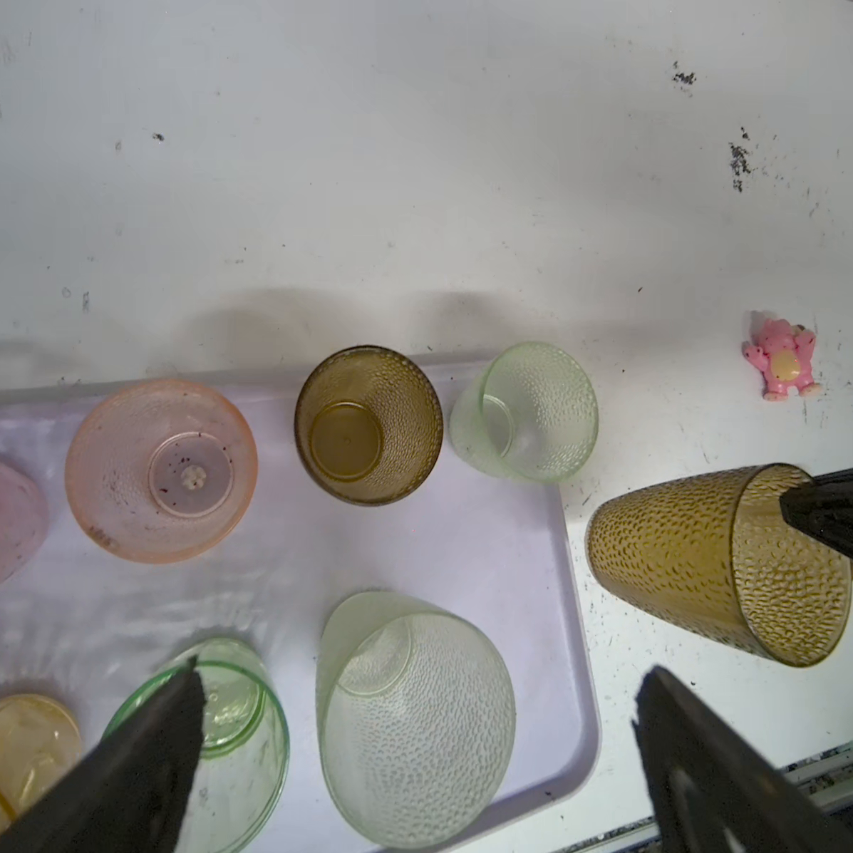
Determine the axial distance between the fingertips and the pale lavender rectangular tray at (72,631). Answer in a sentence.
To be level with the pale lavender rectangular tray at (72,631), the gripper must still advance 11.8cm.
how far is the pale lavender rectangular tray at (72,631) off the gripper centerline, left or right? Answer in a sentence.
Taken left-right from the claw, the pale lavender rectangular tray at (72,631) is located 17.8cm left.
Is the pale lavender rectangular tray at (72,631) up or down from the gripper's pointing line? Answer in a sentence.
In the end effector's frame, pointing straight at the pale lavender rectangular tray at (72,631) requires the gripper to move down.
